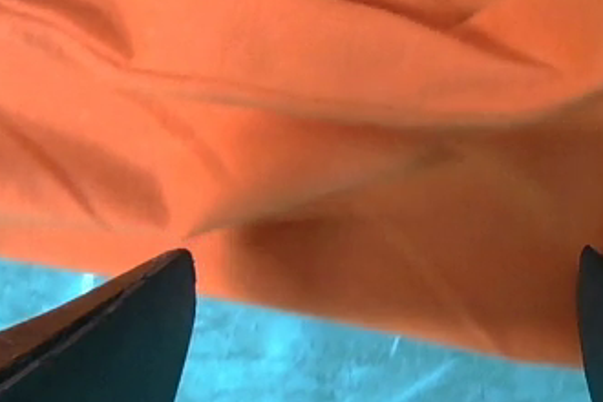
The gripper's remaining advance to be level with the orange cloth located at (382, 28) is 3.2 centimetres.
